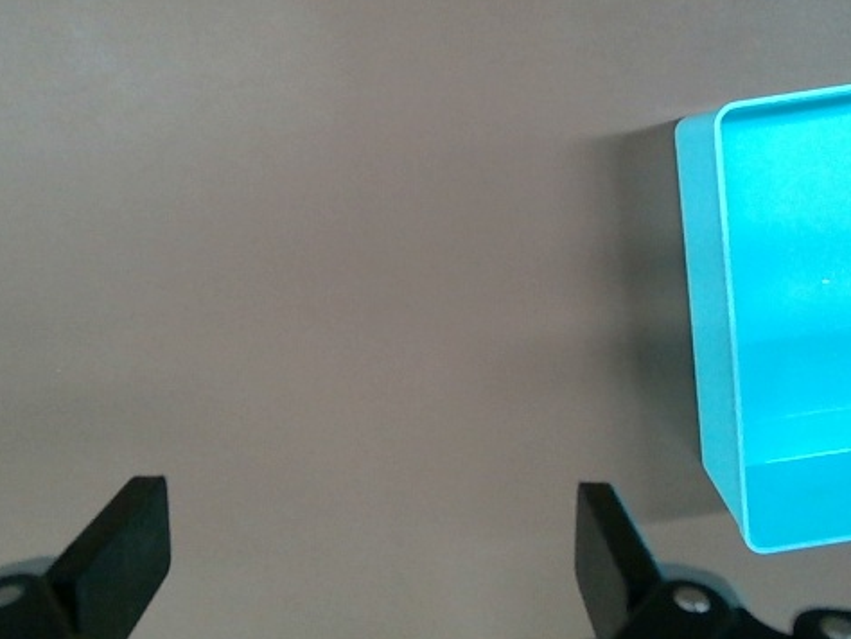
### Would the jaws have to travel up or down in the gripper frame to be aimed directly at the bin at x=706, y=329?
down

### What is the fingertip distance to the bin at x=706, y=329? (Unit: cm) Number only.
42.9

